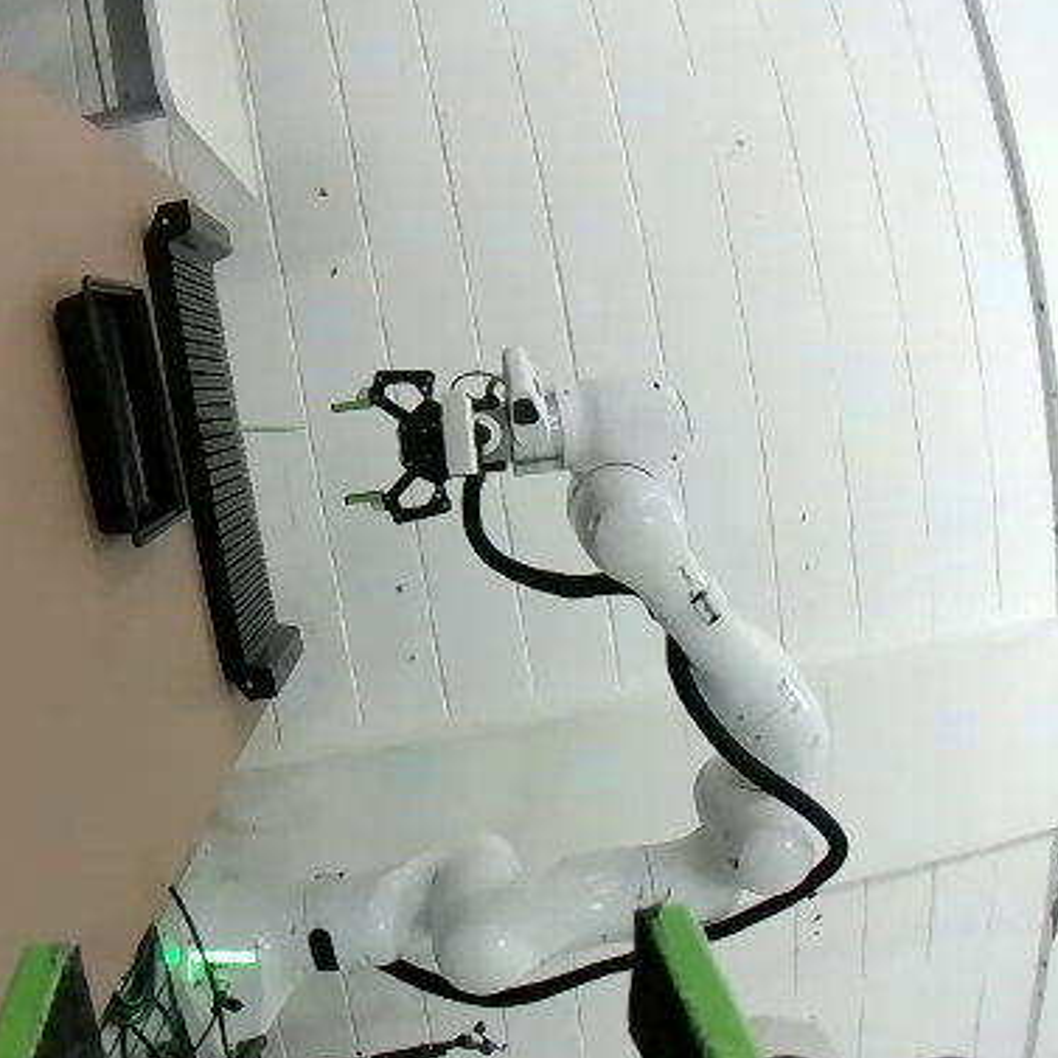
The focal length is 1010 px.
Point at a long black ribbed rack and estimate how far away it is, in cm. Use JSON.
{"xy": [186, 242], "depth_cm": 90.3}
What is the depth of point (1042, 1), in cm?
172.7
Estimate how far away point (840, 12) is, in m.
1.817
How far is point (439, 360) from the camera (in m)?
2.083
